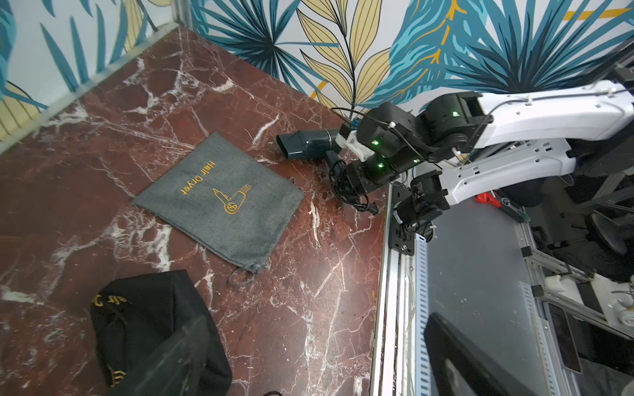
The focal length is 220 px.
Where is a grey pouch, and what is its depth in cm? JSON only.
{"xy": [221, 197], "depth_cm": 45.1}
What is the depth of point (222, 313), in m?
0.37
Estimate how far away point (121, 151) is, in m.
0.42
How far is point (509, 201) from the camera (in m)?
0.80
